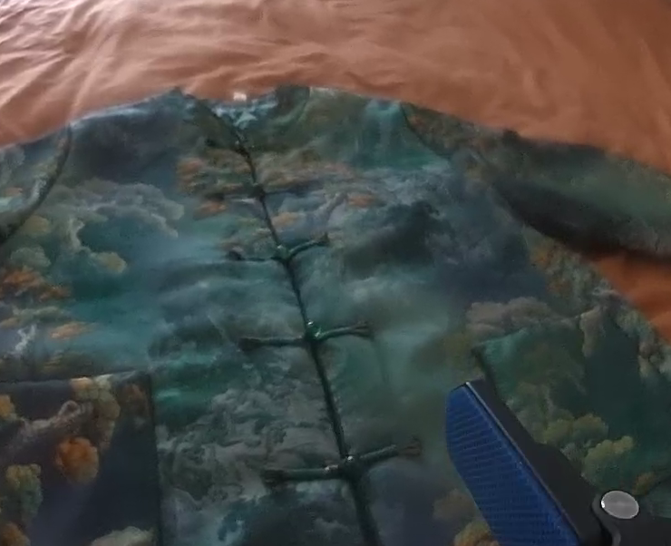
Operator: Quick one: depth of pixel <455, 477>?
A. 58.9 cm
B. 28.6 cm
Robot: B
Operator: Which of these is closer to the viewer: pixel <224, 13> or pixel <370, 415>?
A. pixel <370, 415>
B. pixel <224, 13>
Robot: A
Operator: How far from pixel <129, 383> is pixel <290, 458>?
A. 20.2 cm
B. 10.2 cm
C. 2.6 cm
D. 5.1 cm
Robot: B
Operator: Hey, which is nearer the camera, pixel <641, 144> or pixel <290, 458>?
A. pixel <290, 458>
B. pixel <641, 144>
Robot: A
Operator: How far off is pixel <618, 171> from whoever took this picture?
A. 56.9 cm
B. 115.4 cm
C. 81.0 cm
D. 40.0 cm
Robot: A
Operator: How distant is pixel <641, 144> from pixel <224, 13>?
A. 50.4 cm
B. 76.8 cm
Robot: B
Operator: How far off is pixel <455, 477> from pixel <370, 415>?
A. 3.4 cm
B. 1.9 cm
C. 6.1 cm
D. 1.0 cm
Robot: C
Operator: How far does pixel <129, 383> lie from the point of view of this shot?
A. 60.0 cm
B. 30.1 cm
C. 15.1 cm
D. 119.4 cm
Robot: B
